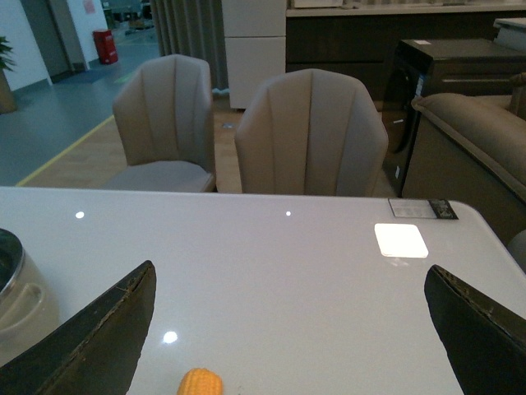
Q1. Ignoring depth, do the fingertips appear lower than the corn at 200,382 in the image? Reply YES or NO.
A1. NO

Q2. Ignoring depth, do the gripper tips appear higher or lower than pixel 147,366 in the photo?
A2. higher

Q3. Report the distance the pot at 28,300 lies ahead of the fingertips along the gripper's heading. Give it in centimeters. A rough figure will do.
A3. 20

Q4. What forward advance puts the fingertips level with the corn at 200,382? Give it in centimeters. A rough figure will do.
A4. 14

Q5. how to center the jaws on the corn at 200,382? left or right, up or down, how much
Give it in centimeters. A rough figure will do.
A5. 8 to the left and 28 down

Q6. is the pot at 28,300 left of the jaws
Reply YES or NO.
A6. YES

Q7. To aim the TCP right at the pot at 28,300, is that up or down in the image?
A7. down

